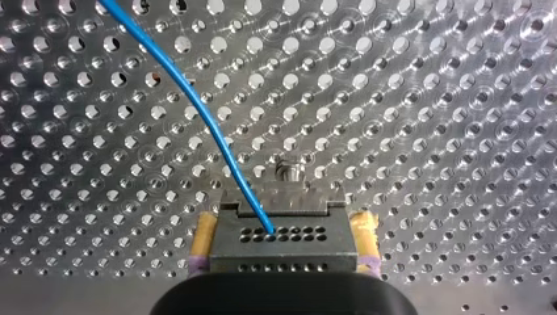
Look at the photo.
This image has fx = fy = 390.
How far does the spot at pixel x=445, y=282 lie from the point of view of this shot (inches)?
13 in
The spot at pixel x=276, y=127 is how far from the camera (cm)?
27 cm
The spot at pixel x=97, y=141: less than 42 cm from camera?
Yep
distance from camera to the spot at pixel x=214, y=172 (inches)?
11 in
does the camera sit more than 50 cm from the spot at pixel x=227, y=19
Nope
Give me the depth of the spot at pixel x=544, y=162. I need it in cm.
27 cm
